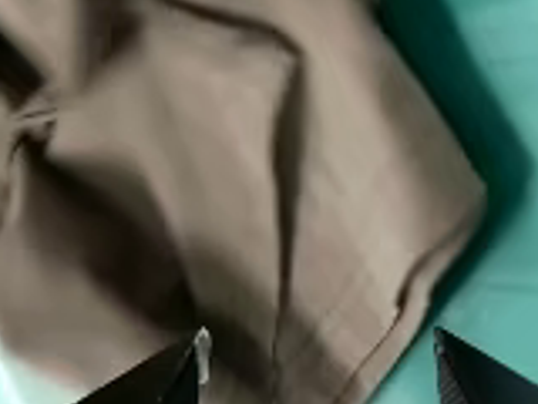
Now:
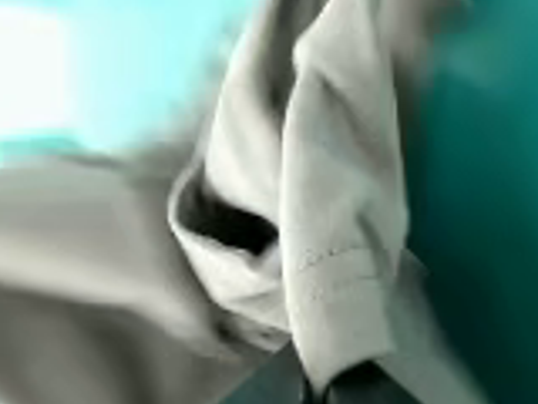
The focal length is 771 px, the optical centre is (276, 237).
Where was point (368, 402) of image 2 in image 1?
on the gripper
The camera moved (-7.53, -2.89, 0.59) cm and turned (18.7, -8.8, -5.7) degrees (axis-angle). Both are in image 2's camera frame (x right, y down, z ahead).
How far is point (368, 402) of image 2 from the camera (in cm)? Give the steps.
In image 1: it moves with the camera, so can't triangulate
Estimated depth ≈ 13.0 cm
